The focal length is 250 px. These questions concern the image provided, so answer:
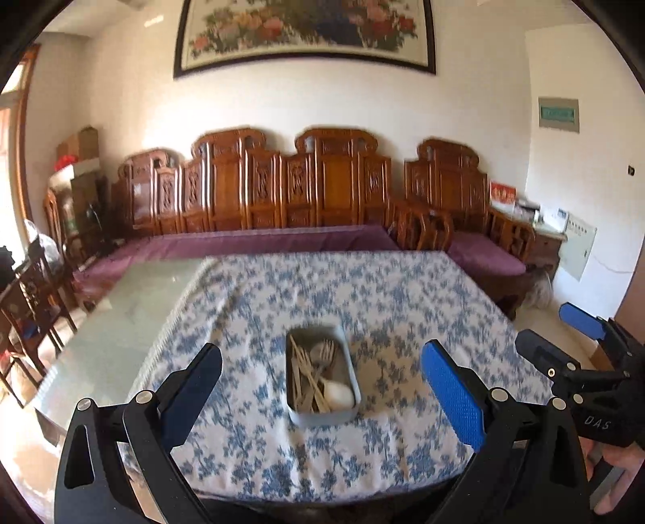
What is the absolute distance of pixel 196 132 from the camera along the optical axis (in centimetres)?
132.7

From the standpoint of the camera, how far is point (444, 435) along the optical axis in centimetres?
33.4

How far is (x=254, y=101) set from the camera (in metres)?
1.275

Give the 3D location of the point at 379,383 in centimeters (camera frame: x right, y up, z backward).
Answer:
(11.5, -21.7, -45.3)

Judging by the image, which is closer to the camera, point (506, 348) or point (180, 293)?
point (506, 348)

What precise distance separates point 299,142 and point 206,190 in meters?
0.682

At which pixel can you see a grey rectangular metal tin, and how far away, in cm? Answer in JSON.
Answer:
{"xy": [322, 415], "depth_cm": 34.7}

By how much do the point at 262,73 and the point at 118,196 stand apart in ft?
4.605

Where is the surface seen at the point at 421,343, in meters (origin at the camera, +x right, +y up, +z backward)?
(0.239, -0.165, -0.544)

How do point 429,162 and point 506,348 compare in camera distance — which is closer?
point 506,348

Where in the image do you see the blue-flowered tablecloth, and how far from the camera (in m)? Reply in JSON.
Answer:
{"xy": [363, 290], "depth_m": 0.742}

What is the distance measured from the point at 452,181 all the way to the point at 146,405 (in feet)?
6.157

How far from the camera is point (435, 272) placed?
2.781ft

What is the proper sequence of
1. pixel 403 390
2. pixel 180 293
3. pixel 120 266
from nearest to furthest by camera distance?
pixel 403 390, pixel 180 293, pixel 120 266

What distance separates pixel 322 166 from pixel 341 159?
12.9 centimetres

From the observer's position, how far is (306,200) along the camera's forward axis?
150.7 centimetres

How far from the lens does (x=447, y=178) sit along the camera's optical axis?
148.8 cm

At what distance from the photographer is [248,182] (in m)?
1.454

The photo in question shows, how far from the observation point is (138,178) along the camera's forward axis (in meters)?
1.368
